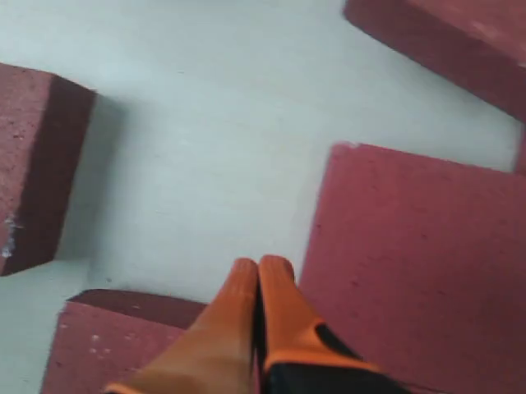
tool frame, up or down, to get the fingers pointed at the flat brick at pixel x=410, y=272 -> down
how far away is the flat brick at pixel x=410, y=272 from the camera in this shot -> about 0.212 metres
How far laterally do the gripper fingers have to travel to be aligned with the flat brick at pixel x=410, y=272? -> right: 0.079 metres
